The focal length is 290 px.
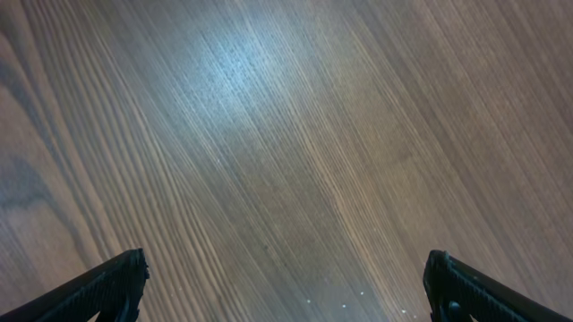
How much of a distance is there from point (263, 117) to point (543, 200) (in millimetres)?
323

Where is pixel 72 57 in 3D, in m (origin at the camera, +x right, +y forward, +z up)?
(-0.206, 0.275, 0.100)

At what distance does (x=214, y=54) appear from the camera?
0.29 m

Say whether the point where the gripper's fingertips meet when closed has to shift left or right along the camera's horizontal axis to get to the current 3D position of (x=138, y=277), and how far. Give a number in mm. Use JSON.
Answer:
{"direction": "left", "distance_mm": 46}

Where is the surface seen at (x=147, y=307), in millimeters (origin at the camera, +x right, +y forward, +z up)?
(-133, 274, -139)

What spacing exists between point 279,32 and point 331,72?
0.07 metres

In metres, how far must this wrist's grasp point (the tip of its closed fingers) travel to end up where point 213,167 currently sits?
0.20

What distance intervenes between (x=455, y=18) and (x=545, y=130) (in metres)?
0.16

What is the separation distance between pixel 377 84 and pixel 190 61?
0.19 metres

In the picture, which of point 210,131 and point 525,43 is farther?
point 525,43

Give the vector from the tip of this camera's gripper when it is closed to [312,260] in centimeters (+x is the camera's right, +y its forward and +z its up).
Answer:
(2.7, 19.6, -6.6)

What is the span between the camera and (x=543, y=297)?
0.32 metres

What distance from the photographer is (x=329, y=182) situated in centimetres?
29.6

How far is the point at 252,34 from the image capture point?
29.4cm

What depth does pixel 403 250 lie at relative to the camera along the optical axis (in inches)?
11.86

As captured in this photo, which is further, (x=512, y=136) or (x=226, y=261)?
(x=512, y=136)

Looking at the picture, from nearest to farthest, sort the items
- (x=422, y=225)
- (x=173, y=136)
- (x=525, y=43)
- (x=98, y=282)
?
(x=98, y=282) < (x=173, y=136) < (x=422, y=225) < (x=525, y=43)

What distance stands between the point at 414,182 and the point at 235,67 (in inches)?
8.69

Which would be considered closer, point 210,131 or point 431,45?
point 210,131

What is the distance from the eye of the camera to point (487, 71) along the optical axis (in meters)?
0.32

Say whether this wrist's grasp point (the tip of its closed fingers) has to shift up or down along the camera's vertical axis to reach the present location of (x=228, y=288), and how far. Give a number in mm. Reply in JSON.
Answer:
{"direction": "down", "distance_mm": 90}

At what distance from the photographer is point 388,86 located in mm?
306

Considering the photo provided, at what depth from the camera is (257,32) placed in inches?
11.59

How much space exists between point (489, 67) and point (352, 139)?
178 mm

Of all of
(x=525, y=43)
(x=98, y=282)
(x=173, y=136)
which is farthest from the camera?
(x=525, y=43)

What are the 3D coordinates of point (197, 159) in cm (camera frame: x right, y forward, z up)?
(-8.7, 28.3, 0.2)

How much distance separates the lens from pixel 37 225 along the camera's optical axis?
267 millimetres
